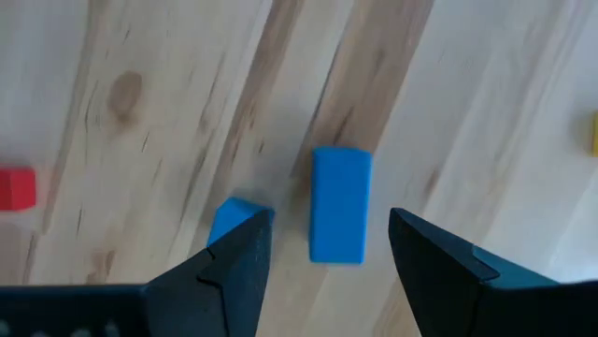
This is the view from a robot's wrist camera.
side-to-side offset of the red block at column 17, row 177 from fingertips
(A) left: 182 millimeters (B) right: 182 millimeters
A
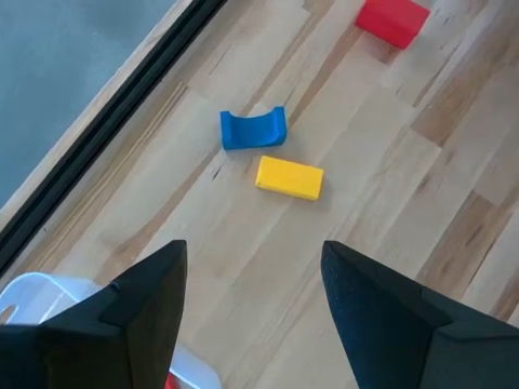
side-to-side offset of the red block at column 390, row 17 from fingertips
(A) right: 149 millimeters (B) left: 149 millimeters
A
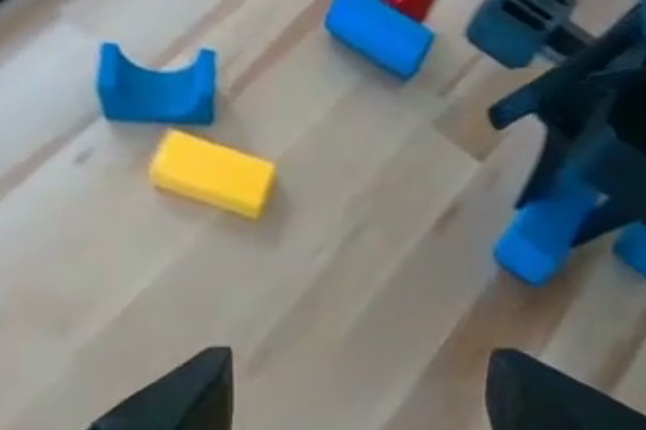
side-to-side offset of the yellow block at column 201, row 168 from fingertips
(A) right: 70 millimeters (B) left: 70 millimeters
B
